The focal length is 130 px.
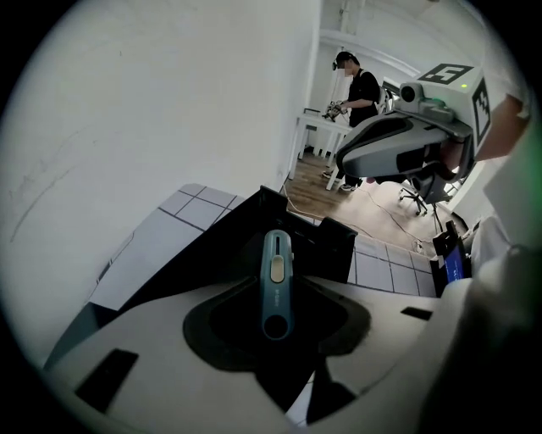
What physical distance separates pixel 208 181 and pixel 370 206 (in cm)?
180.3

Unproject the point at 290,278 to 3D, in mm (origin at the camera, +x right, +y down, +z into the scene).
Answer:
(16, 52, 99)

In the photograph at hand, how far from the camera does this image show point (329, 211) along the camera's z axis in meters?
1.230

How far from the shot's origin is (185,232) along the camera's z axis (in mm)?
149

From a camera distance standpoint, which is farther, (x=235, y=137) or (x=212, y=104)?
(x=235, y=137)

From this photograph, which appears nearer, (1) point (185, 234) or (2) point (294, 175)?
(1) point (185, 234)

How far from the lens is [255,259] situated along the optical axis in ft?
0.504

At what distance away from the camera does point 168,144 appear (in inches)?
6.00

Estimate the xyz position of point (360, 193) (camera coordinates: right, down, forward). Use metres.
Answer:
(1.214, -0.313, 1.540)

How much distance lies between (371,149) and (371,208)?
5.751 feet

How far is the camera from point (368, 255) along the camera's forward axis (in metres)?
0.158

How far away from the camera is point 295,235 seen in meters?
0.168

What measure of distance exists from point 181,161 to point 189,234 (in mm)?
137

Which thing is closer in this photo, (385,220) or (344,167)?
(344,167)

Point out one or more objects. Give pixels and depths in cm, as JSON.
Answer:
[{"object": "box", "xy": [237, 242], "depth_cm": 15.5}, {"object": "teal utility knife", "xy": [276, 284], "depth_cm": 9.7}]

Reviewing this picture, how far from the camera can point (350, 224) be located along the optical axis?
1.163 metres

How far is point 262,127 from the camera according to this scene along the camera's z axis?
17.46 inches

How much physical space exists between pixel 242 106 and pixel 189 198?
0.295 metres
